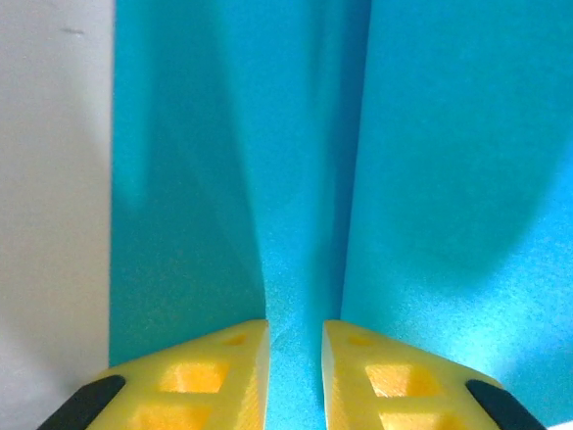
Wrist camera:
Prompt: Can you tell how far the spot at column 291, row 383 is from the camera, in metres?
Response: 0.107

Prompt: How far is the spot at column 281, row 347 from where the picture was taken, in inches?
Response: 3.9

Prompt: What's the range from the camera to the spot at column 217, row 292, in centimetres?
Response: 7.9

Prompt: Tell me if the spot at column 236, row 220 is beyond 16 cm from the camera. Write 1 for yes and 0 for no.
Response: 0

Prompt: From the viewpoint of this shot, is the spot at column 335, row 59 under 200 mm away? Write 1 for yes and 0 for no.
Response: 1

